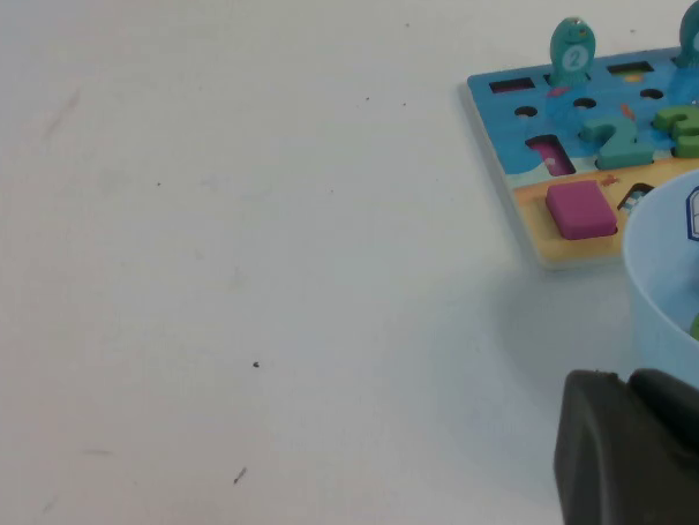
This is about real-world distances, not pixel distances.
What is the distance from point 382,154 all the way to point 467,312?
0.130 m

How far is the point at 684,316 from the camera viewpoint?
0.889 feet

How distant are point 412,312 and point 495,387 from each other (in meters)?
0.051

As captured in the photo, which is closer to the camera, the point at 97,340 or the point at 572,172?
the point at 97,340

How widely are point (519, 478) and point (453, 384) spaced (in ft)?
0.145

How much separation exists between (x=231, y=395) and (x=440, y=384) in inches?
3.17

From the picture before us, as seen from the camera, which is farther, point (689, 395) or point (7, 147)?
point (7, 147)

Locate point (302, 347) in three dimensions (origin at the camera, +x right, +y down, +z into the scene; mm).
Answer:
(-19, 35, 286)

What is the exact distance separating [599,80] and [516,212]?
126 mm

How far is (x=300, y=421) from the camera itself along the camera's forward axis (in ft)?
0.849

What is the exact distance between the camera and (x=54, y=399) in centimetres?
28.1

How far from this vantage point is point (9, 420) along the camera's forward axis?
27.6 centimetres

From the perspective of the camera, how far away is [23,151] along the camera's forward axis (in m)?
0.434

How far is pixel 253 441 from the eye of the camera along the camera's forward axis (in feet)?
0.835

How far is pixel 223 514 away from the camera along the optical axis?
0.767 ft

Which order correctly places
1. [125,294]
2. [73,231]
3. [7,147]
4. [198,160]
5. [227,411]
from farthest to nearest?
[7,147]
[198,160]
[73,231]
[125,294]
[227,411]

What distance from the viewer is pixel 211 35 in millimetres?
536

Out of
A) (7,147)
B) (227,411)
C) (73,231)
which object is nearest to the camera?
(227,411)

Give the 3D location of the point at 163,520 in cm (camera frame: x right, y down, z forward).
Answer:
(-6.2, 8.6, 23.5)

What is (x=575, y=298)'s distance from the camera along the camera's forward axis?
28.9cm

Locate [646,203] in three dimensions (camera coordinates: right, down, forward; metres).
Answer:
(0.109, -0.022, 0.258)

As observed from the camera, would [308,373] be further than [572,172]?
No
